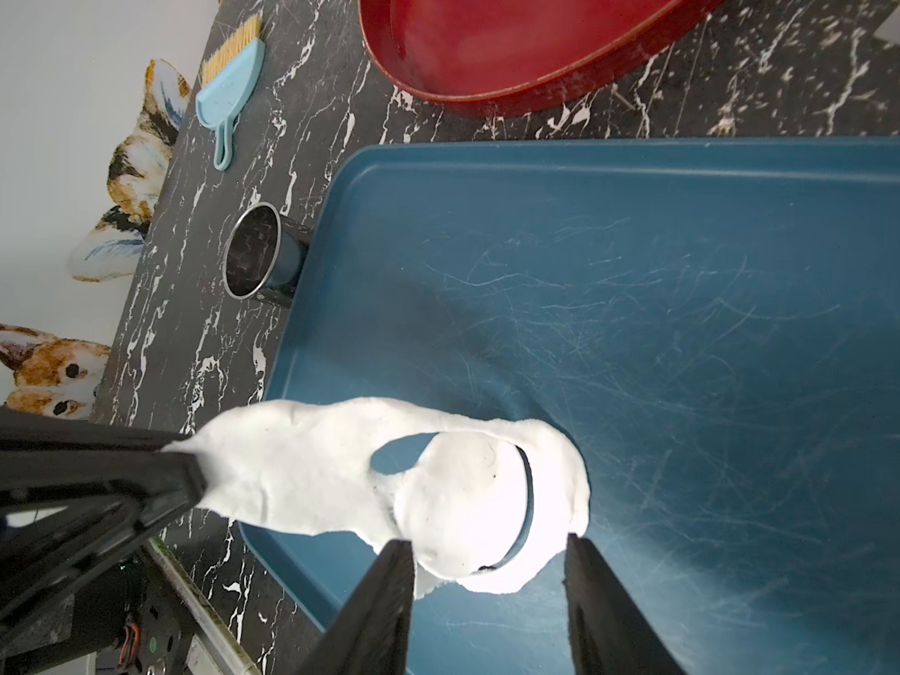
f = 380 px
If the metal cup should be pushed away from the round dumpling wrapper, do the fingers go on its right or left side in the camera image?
right

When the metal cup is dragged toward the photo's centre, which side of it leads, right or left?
right

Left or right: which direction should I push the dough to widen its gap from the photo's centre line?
left

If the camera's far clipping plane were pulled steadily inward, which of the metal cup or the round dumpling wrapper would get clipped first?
the metal cup

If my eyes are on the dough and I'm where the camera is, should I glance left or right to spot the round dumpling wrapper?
right

